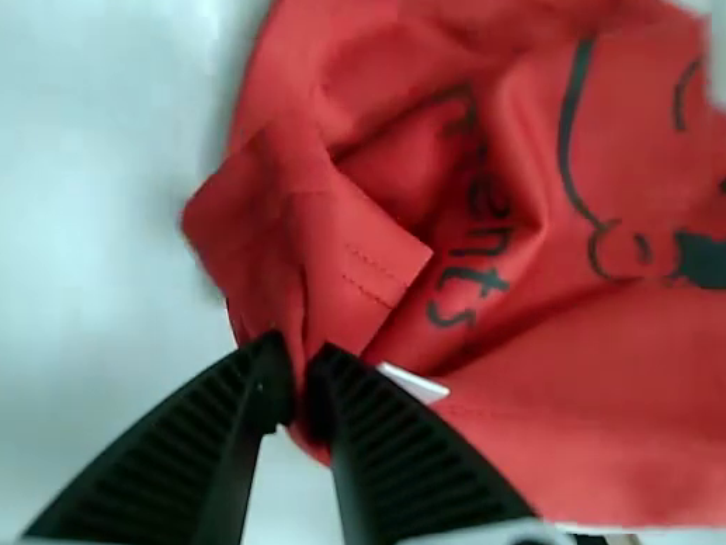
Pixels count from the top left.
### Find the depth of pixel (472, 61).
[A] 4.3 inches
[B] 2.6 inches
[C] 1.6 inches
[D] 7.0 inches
D

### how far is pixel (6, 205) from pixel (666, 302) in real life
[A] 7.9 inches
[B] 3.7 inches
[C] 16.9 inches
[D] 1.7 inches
A

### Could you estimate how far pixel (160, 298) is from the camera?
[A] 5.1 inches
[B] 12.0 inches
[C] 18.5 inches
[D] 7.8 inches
D

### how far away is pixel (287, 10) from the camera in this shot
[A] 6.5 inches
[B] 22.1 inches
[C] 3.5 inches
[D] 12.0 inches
A

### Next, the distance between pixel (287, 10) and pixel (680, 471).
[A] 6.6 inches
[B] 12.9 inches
A

